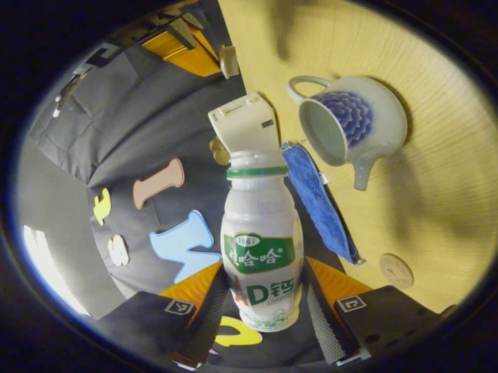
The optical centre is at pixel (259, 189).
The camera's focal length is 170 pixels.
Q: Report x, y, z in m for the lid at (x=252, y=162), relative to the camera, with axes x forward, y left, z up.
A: (0.098, 0.005, 0.018)
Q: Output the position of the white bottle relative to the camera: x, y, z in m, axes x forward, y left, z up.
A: (0.093, 0.000, -0.025)
